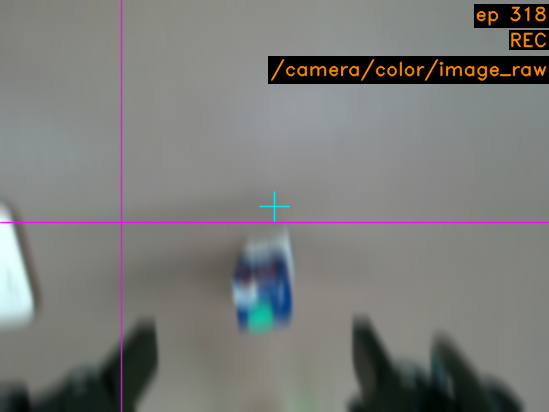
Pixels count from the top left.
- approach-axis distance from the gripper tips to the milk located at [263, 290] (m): 0.251
